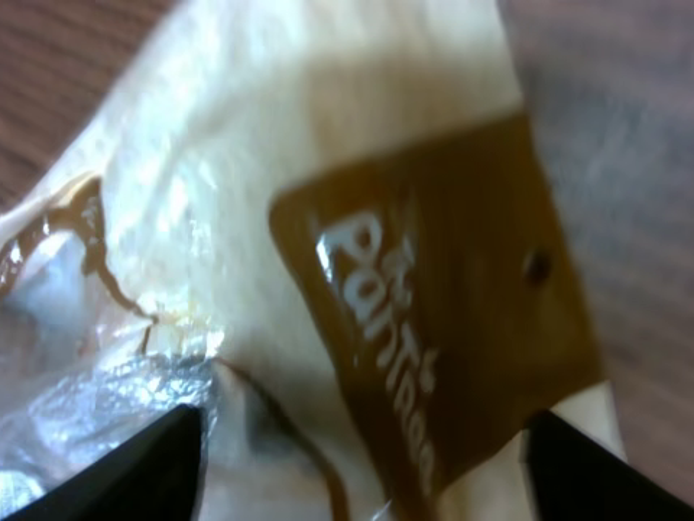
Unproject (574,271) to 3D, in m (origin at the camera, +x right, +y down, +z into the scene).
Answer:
(0.056, 0.003, 0.112)

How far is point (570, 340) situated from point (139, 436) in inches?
3.81

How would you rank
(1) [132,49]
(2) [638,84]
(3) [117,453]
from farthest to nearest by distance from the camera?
(1) [132,49] → (2) [638,84] → (3) [117,453]

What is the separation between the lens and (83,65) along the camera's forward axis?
13.9 cm

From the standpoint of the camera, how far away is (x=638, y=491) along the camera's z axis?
59 mm

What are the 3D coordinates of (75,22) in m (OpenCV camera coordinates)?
(-0.078, -0.068, 0.137)

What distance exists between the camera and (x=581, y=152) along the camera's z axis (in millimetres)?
108

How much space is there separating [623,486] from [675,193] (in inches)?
2.93

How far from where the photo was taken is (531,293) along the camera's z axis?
11.3 cm

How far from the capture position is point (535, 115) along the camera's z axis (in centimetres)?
11.0

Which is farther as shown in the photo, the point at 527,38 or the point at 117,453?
the point at 527,38

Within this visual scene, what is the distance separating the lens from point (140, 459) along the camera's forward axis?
0.072 m

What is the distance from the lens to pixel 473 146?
10.9 centimetres

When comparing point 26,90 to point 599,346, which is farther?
point 26,90

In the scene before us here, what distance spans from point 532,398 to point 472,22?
9.3cm

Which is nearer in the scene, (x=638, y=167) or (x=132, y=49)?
(x=638, y=167)

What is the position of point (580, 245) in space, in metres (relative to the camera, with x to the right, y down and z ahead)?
(0.057, -0.004, 0.111)

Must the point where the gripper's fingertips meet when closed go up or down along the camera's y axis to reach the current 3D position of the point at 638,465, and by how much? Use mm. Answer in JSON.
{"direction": "down", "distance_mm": 18}

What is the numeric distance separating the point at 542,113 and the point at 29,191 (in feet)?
0.497

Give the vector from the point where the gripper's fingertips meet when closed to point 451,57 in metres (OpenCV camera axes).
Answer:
(0.021, -0.083, 0.015)

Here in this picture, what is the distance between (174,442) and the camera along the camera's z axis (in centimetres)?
8.3

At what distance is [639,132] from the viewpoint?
10.5 centimetres

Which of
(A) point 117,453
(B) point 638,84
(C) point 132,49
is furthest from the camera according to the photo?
(C) point 132,49

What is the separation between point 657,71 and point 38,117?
16.9cm

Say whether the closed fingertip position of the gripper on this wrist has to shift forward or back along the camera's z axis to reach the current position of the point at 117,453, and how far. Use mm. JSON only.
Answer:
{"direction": "back", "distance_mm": 23}

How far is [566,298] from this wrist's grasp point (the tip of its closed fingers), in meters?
0.058

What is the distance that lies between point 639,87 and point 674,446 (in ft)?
0.288
